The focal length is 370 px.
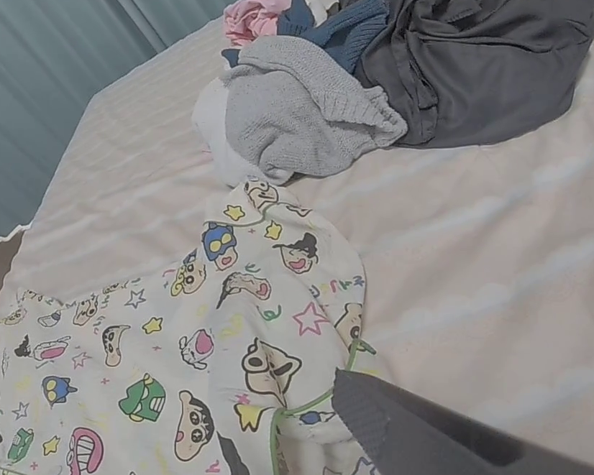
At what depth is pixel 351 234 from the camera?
0.346 meters

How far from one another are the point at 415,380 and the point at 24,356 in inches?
17.59

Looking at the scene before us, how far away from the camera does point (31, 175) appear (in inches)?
59.62

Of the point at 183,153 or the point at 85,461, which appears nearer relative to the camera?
the point at 85,461

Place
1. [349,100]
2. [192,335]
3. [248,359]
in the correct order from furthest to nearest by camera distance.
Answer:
[349,100]
[192,335]
[248,359]

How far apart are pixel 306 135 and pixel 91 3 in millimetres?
1284

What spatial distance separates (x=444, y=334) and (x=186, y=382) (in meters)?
0.200

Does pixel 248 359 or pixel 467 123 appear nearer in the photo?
pixel 248 359

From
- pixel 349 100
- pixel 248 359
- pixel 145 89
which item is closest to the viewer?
pixel 248 359

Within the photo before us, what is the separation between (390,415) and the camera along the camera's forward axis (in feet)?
0.275

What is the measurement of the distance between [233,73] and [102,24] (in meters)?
1.134

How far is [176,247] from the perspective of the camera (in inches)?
16.77

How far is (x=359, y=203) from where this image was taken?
0.367 m

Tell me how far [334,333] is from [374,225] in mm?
121

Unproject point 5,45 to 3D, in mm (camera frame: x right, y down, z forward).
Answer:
(-1130, -797, 1065)

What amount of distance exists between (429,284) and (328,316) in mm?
79

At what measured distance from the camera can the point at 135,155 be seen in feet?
2.112

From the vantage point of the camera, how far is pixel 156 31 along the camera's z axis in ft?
4.058

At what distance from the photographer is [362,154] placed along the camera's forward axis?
0.409 metres

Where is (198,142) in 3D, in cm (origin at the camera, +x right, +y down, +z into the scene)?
(-15.1, -15.2, 57.1)

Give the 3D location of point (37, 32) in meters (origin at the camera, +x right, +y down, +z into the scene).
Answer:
(-0.974, -0.829, 1.086)

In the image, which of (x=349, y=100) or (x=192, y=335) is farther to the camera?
(x=349, y=100)

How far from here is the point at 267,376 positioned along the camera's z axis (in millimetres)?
223
